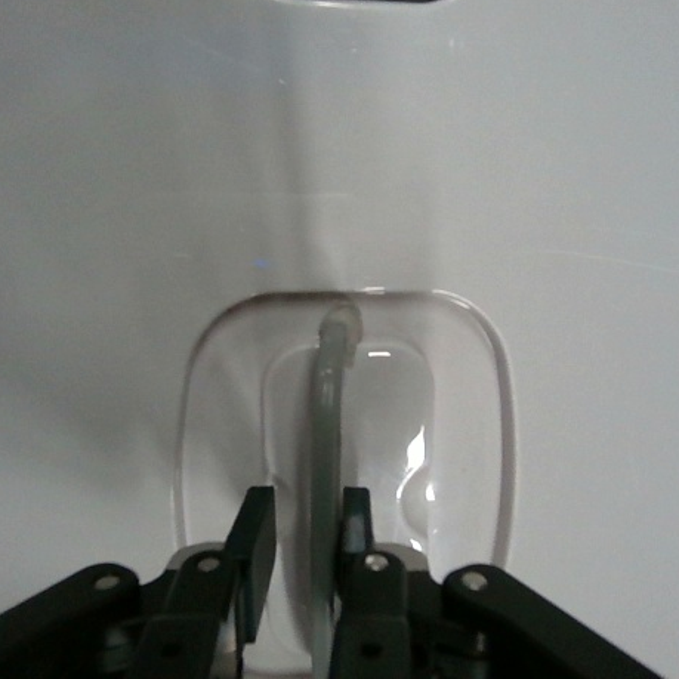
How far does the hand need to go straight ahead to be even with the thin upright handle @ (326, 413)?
1.3 centimetres

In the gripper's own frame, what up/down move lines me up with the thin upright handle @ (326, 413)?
3.6 centimetres up

